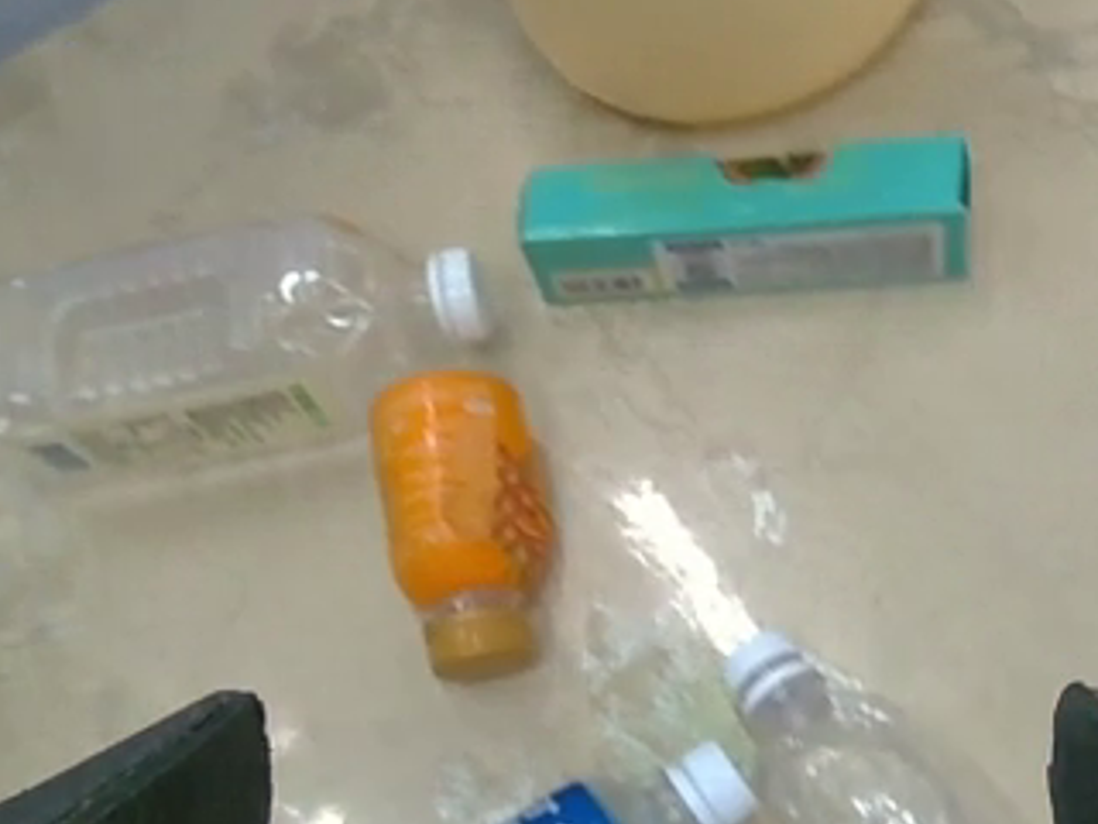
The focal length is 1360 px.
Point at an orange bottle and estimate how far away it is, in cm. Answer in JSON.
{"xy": [454, 448], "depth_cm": 52.2}
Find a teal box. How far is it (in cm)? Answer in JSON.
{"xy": [873, 211], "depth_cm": 54.3}
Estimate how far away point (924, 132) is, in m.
0.615
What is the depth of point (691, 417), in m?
0.576
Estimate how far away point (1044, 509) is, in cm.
53.0
